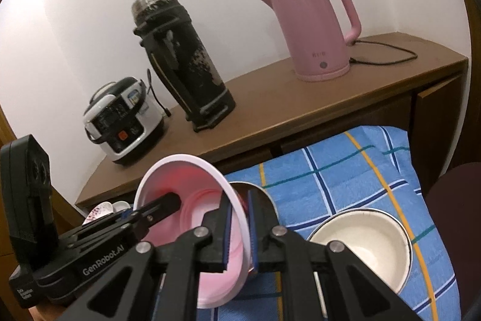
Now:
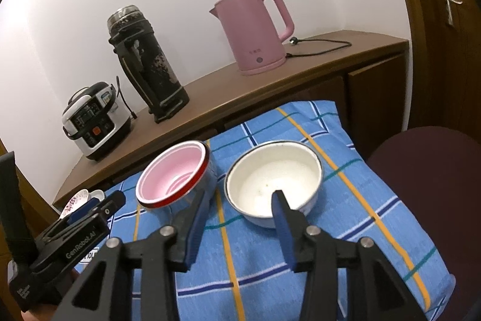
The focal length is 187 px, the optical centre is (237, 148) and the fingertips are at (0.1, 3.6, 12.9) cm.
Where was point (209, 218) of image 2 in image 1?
[265, 282]
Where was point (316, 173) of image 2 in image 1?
[398, 252]
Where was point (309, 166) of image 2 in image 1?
[390, 240]
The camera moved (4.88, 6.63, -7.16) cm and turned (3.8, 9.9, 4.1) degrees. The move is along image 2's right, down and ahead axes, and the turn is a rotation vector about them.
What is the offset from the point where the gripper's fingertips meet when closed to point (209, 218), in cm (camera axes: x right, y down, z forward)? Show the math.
In image 1: (265, 282)
Lens distortion: too large to triangulate
Depth ≈ 23.2 cm
Right of the camera ≈ -3.6 cm
Down from the camera ≈ 9.2 cm
From the fingertips = (right, down, depth) − fingertips = (-3.6, 9.2, 23.2) − (0.1, 3.6, 12.9) = (-3.7, 5.6, 10.3) cm
Would closing now pinch that exact spot? no
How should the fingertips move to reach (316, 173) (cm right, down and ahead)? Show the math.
In image 1: (398, 252)
Lens distortion: too large to triangulate
Depth ≈ 18.1 cm
Right of the camera ≈ 8.2 cm
Down from the camera ≈ 2.6 cm
From the fingertips = (right, down, depth) − fingertips = (8.2, 2.6, 18.1) − (0.1, 3.6, 12.9) = (8.1, -1.0, 5.2) cm
Would closing now pinch that exact spot? no
